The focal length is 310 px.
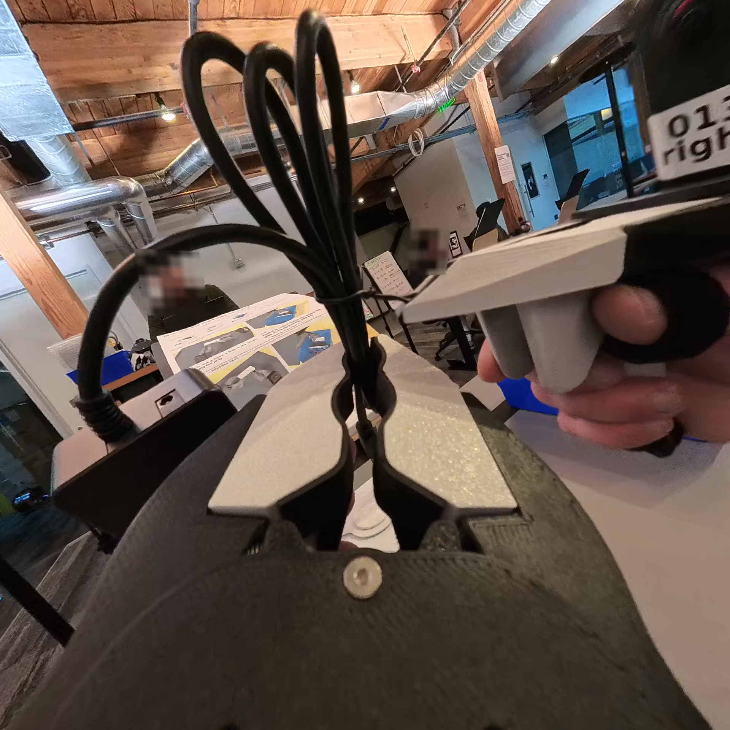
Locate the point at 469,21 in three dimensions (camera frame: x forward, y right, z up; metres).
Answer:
(3.441, 1.173, 3.860)

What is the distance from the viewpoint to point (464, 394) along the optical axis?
0.304 ft

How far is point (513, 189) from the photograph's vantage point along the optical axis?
4059 millimetres

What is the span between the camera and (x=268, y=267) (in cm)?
449.7

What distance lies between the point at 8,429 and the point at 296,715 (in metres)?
5.265

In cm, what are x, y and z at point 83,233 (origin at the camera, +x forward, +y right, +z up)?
(304.9, -280.6, 131.1)

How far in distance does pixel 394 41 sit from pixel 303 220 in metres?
4.573

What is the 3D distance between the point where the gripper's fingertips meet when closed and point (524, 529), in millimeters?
98

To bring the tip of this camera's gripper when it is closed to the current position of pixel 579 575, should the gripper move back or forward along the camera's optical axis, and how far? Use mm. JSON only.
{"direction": "back", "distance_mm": 90}

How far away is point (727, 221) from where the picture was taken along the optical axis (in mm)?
83

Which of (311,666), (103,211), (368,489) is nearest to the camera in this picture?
(311,666)

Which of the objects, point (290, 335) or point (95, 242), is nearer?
point (290, 335)

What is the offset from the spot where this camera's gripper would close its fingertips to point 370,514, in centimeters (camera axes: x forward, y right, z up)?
(33.9, 0.8, -24.5)

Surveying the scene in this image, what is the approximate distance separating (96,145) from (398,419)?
4.189 meters

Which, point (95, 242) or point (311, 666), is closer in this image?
point (311, 666)

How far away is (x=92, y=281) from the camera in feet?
10.219

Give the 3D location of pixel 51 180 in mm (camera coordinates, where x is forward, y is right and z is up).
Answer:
(2260, -2311, 1360)

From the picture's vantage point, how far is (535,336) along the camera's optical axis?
0.342ft

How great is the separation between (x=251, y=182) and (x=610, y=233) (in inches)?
190.81

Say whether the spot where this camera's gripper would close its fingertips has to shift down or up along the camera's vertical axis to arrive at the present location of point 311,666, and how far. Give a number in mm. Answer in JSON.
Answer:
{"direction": "down", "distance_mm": 50}

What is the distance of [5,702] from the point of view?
156.1 cm

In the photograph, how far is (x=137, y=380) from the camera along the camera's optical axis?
1.353 meters

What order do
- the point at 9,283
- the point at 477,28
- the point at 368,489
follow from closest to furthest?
the point at 368,489, the point at 9,283, the point at 477,28

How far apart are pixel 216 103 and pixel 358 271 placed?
4000mm

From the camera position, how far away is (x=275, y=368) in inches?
18.61

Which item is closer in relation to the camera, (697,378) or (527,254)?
(527,254)

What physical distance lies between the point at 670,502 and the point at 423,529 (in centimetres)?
40.9
